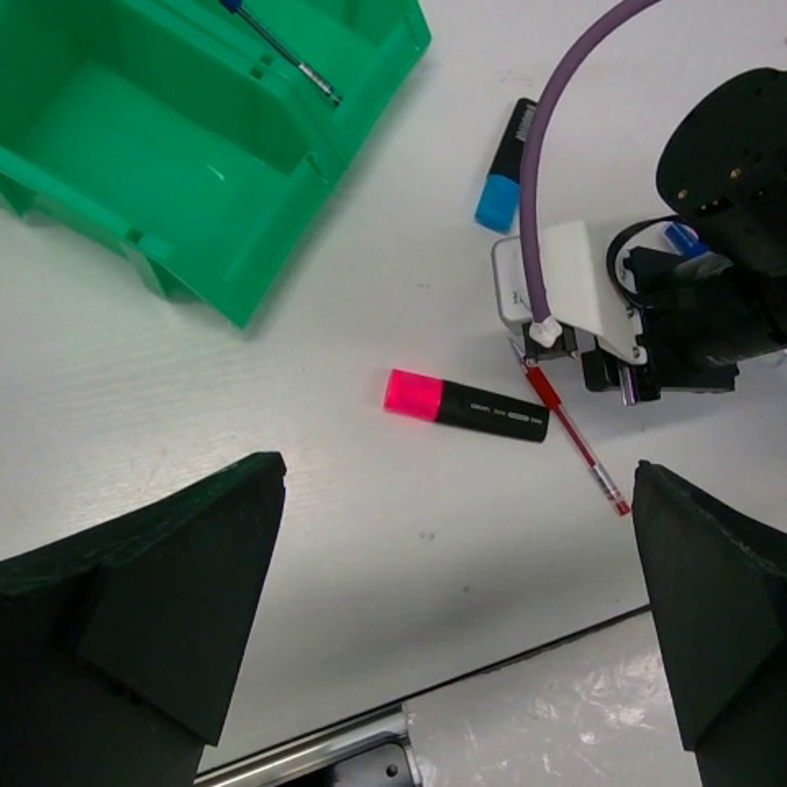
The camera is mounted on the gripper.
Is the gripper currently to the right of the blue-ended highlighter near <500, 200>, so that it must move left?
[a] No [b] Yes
[a] No
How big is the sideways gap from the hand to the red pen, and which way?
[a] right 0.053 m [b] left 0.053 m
[a] right 0.053 m
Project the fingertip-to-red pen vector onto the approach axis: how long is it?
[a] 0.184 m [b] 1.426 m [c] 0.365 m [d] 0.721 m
[a] 0.184 m
